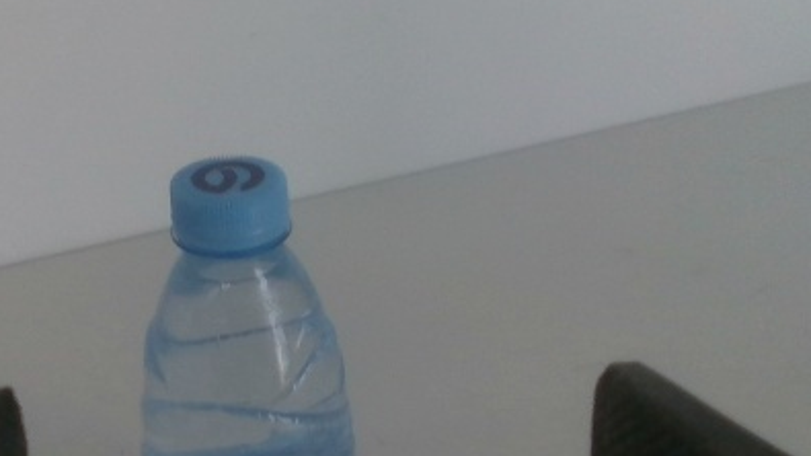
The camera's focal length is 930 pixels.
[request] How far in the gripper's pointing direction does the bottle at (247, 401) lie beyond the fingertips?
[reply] Approximately 12.8 centimeters.
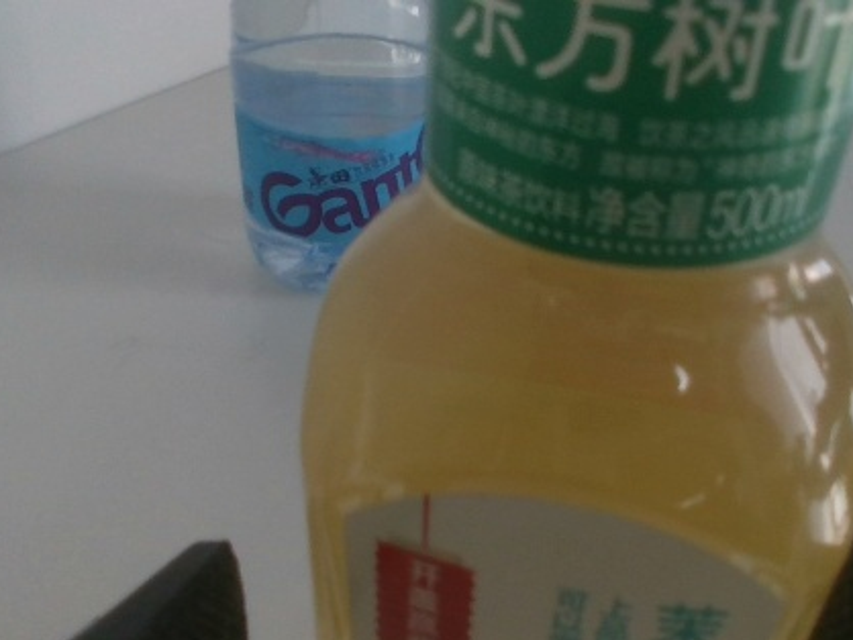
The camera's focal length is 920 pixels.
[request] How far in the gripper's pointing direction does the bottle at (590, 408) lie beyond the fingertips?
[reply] Approximately 11.5 centimeters.
